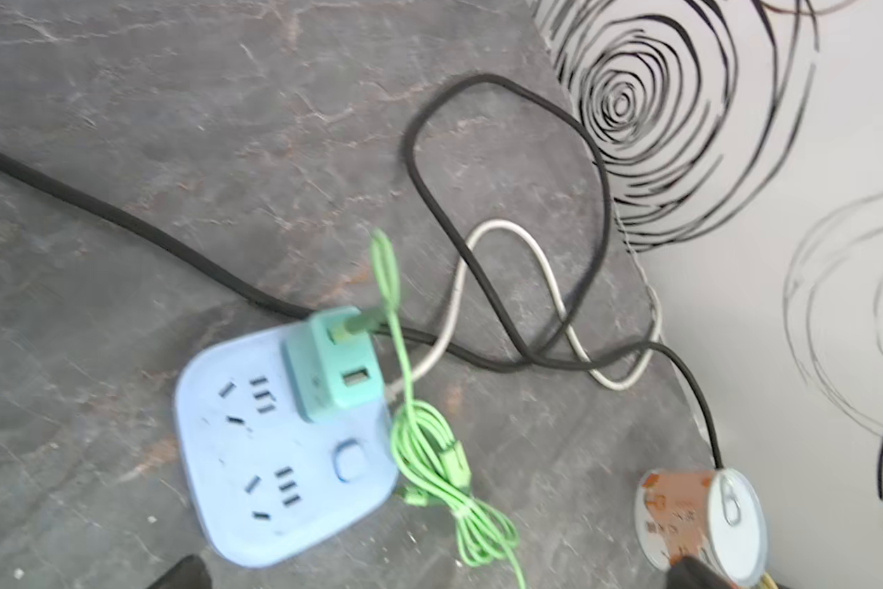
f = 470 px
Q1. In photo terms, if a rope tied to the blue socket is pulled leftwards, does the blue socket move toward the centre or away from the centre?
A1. Away from the centre

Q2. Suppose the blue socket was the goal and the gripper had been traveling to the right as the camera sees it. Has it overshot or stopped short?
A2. Overshot

